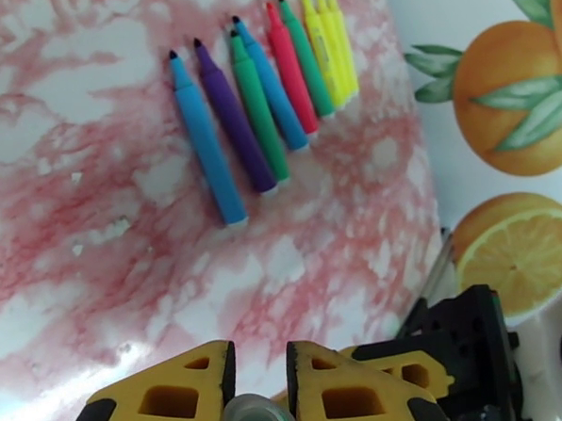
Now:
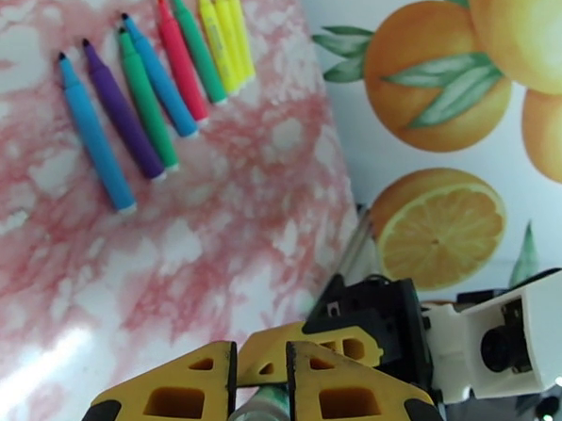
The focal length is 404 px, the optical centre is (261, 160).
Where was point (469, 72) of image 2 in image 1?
[553, 95]
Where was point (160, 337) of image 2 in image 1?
[258, 359]
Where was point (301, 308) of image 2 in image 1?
[388, 332]
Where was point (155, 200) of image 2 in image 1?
[263, 215]
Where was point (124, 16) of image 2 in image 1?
[235, 19]
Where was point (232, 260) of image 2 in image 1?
[331, 280]
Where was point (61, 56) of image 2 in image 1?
[172, 54]
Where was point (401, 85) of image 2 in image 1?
[489, 107]
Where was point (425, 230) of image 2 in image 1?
[505, 255]
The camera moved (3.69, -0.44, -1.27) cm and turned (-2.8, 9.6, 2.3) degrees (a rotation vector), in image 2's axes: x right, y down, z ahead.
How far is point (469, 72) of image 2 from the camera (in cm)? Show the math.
Match in image 1: (553, 95)
Lens distortion: too large to triangulate
Estimated depth ≈ 59.4 cm
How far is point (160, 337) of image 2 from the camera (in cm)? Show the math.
Match in image 1: (258, 359)
Lens distortion: too large to triangulate
Estimated depth ≈ 28.9 cm
